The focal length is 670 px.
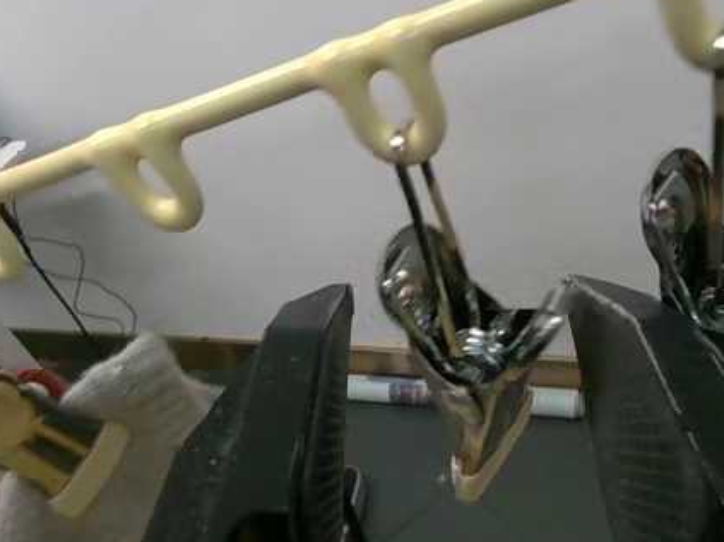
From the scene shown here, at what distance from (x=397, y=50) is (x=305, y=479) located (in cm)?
6.2

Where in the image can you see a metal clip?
(456, 344)

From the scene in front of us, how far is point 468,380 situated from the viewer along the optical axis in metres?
0.113

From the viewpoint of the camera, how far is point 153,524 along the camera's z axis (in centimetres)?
6.5

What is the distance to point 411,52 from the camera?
0.097 m

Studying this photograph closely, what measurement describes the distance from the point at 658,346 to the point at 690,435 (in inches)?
0.50

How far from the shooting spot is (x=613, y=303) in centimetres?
8.5

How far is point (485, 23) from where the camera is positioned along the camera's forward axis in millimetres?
96

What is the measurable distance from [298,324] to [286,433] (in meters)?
0.019

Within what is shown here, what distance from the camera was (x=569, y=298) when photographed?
0.100 meters

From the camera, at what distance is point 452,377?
0.114 meters

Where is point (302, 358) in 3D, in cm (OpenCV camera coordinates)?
(-0.7, 1.0, 7.8)

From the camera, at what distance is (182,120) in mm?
112

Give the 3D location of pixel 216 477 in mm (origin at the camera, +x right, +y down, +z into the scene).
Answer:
(-14, 20, 66)
